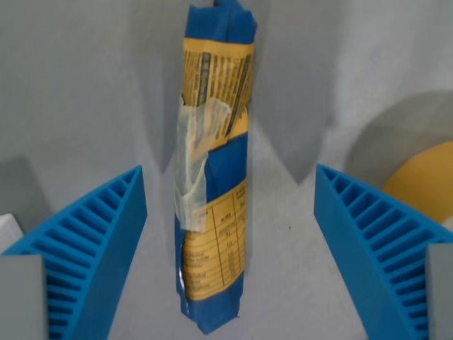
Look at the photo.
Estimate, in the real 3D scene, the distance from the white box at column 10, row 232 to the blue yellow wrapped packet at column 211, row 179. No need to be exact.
11 centimeters

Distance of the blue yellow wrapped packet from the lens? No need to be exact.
18 centimeters

